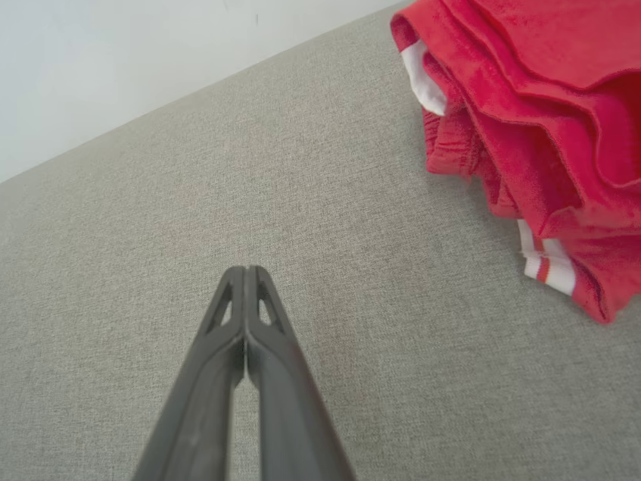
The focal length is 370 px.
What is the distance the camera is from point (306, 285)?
0.19 meters

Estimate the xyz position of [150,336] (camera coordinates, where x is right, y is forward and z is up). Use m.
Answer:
(-0.097, 0.200, -0.055)

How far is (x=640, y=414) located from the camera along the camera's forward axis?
0.14 m

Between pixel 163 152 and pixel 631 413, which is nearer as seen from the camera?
pixel 631 413

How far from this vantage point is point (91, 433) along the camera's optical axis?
0.596 feet

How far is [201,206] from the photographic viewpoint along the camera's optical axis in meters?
0.25

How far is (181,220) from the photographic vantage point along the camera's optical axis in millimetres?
244

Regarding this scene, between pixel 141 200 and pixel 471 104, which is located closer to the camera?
pixel 471 104

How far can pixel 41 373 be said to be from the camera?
20.8 centimetres

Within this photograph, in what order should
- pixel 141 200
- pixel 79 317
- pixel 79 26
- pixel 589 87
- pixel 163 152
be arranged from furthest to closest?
pixel 79 26 → pixel 163 152 → pixel 141 200 → pixel 79 317 → pixel 589 87

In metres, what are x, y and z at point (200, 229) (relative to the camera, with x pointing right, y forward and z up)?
(-0.077, 0.233, 0.007)

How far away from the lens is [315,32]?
521 millimetres

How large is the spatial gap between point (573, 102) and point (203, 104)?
32.5cm

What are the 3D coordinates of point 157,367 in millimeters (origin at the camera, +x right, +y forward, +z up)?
(-87, 189, -69)

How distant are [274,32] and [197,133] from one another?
284 mm

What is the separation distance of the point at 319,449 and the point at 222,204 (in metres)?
0.20

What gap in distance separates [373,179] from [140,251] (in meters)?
0.16

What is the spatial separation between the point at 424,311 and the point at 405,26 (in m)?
0.12

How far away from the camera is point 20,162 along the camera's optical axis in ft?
2.03

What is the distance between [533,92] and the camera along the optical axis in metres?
0.12

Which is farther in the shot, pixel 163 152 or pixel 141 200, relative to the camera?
pixel 163 152

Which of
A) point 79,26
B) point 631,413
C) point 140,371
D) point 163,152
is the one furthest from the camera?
point 79,26

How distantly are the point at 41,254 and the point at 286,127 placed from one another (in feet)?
0.75
